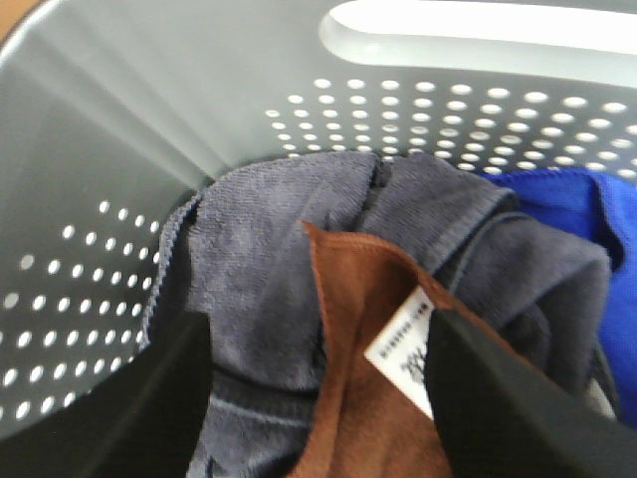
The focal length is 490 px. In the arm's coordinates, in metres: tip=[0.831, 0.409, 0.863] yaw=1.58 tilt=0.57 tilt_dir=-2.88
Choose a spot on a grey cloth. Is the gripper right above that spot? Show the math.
Grey cloth: pixel (260, 250)
Going straight down, the gripper lands at: (327, 340)
Error right in the picture ≈ -0.029 m
Error up in the picture ≈ 0.030 m
Picture right, in the arm's axes = (cos(yaw), sin(yaw)) = (cos(1.58), sin(1.58)) = (-0.009, 1.000)
Picture up, in the arm's axes = (-sin(yaw), cos(yaw)) = (-1.000, -0.009)
Move = error right × picture right + error up × picture up = -0.029 × (-0.009, 1.000) + 0.030 × (-1.000, -0.009) = (-0.030, -0.029) m
New position = tip + move = (0.831, 0.409) + (-0.030, -0.029) = (0.801, 0.380) m
Distance to move = √((-0.030)² + (-0.029)²) = 0.042 m
Lined up (within 0.02 m)? 0.042 ≥ 0.02, so no
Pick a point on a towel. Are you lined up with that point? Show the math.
Towel: pixel (348, 300)
Going straight down, the gripper lands at: (327, 340)
Error right in the picture ≈ 0.006 m
Error up in the picture ≈ 0.012 m
Picture right, in the arm's axes = (cos(yaw), sin(yaw)) = (cos(1.58), sin(1.58)) = (-0.009, 1.000)
Picture up, in the arm's axes = (-sin(yaw), cos(yaw)) = (-1.000, -0.009)
Move = error right × picture right + error up × picture up = 0.006 × (-0.009, 1.000) + 0.012 × (-1.000, -0.009) = (-0.012, 0.006) m
New position = tip + move = (0.831, 0.409) + (-0.012, 0.006) = (0.819, 0.415) m
Distance to move = √((-0.012)² + 0.006²) = 0.013 m
Lined up (within 0.02 m)? 0.013 < 0.02, so yes
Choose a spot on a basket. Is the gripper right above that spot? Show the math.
Basket: pixel (150, 100)
Going straight down, the gripper lands at: (327, 340)
Error right in the picture ≈ -0.051 m
Error up in the picture ≈ 0.069 m
Picture right, in the arm's axes = (cos(yaw), sin(yaw)) = (cos(1.58), sin(1.58)) = (-0.009, 1.000)
Picture up, in the arm's axes = (-sin(yaw), cos(yaw)) = (-1.000, -0.009)
Move = error right × picture right + error up × picture up = -0.051 × (-0.009, 1.000) + 0.069 × (-1.000, -0.009) = (-0.069, -0.052) m
New position = tip + move = (0.831, 0.409) + (-0.069, -0.052) = (0.762, 0.357) m
Distance to move = √((-0.069)² + (-0.052)²) = 0.086 m
Lined up (within 0.02 m)? 0.086 ≥ 0.02, so no
